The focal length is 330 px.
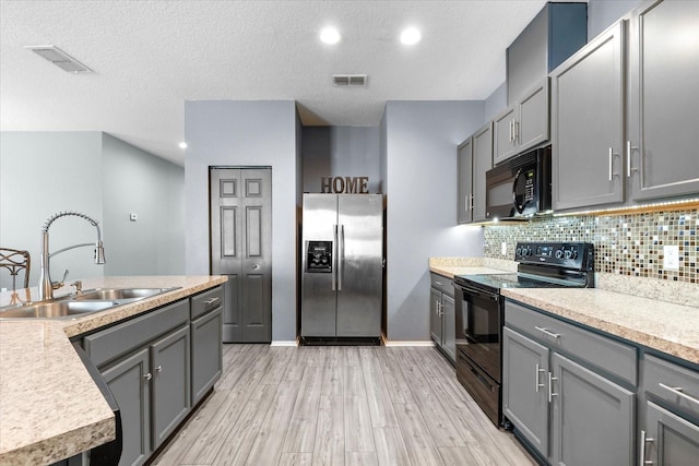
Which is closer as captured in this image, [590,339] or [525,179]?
[590,339]

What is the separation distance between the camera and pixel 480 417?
7.42ft

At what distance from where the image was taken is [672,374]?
102cm

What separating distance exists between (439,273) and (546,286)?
4.50ft

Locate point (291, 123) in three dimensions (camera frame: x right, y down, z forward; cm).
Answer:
(-67, -126, 385)

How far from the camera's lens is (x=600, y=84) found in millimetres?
1693

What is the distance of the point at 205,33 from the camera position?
256 centimetres

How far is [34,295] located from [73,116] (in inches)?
145

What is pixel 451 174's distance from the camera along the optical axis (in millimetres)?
3816

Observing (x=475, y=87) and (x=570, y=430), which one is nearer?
(x=570, y=430)

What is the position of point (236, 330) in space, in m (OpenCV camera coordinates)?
(-1.31, 1.13, 3.87)

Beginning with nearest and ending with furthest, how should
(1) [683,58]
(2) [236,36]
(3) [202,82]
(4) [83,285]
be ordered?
(1) [683,58]
(4) [83,285]
(2) [236,36]
(3) [202,82]

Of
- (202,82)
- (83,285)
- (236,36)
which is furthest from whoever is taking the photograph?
(202,82)

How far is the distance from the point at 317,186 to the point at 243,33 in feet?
7.78

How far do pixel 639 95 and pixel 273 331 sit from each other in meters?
3.63

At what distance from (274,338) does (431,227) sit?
86.7 inches

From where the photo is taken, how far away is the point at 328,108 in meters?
4.07

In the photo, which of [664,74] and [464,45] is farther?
[464,45]

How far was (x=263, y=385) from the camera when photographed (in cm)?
276

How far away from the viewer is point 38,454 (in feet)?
1.62

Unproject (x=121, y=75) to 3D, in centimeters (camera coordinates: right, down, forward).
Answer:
(-223, -154, 327)

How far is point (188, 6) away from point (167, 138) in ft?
12.0

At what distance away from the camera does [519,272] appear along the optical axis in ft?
9.30
